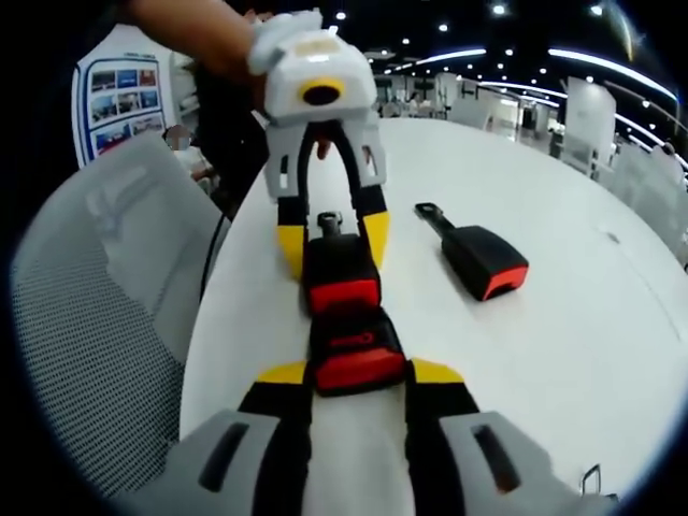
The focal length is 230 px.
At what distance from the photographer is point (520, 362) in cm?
10.9

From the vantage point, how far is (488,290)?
0.14 m

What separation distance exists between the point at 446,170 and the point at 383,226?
0.989 ft

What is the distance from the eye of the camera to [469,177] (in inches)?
13.91

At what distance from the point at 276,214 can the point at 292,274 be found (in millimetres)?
130

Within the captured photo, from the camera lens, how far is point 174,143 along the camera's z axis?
1.21 metres

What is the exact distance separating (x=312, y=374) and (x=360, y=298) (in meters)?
0.06

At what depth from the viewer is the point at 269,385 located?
0.08m

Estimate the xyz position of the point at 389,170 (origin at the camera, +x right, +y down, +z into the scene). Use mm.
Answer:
(70, -170, 385)

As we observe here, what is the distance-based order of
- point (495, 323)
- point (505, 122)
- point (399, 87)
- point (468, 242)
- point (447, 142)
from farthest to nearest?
point (399, 87)
point (505, 122)
point (447, 142)
point (468, 242)
point (495, 323)

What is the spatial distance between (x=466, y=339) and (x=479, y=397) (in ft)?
0.14

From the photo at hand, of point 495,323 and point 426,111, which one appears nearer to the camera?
point 495,323

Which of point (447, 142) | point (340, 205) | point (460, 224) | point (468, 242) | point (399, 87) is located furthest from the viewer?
point (399, 87)

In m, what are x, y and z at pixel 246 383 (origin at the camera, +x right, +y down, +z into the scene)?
(-0.066, 0.075, 0.119)

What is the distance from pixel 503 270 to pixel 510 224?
14.3 centimetres

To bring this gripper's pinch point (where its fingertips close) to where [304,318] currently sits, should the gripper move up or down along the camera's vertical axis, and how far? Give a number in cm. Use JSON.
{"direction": "up", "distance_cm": 2.3}

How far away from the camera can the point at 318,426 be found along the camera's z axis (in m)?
0.10

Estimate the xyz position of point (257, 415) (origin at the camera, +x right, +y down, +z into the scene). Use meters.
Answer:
(-0.033, 0.053, 0.061)

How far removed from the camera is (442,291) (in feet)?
0.54

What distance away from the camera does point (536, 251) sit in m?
0.19

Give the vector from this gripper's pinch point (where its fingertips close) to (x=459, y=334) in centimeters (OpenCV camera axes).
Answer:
(6.8, -1.4, 0.9)

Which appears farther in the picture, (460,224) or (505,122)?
(505,122)

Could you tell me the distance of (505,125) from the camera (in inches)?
147.78

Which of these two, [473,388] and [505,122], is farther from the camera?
[505,122]

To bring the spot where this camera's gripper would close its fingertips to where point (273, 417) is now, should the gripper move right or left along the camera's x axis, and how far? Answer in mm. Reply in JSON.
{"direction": "left", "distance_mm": 31}

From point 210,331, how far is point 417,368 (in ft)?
0.50

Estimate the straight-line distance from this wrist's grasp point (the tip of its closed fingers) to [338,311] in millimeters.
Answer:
37
